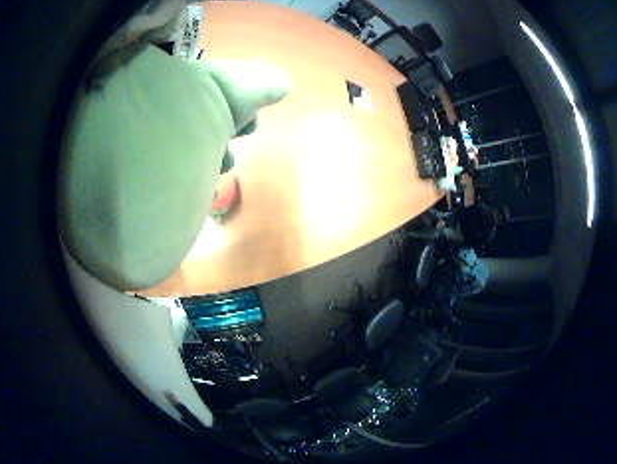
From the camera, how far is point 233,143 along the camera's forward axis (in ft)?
1.085

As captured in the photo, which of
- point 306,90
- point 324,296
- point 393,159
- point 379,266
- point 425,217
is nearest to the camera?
point 306,90

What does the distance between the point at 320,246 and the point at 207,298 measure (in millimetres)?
395

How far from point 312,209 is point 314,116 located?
0.335 meters

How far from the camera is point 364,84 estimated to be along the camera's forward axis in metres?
0.500

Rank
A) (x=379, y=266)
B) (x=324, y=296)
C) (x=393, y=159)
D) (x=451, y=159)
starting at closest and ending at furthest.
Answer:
(x=393, y=159), (x=451, y=159), (x=324, y=296), (x=379, y=266)

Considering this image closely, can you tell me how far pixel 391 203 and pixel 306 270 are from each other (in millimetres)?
941

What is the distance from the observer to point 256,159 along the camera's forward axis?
366 mm

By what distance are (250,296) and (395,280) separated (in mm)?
2222

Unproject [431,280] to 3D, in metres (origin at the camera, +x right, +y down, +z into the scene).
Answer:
(1.547, 0.736, 1.540)

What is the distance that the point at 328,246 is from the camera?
505 millimetres

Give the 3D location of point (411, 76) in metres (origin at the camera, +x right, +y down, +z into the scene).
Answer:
(1.432, -2.090, 0.966)

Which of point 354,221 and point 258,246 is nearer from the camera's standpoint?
point 258,246

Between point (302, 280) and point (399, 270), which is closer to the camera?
point (302, 280)

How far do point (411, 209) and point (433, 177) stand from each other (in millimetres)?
306

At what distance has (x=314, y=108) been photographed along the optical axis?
1.346 ft

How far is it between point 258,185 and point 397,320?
1.622 m

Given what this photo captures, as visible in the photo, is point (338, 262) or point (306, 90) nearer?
point (306, 90)

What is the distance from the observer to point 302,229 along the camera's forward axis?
0.455 meters

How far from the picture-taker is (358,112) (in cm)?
50.0

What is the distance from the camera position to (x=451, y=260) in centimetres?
153.0

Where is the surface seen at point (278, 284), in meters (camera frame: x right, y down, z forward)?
(-0.250, 0.444, 1.243)

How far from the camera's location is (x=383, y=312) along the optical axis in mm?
1101
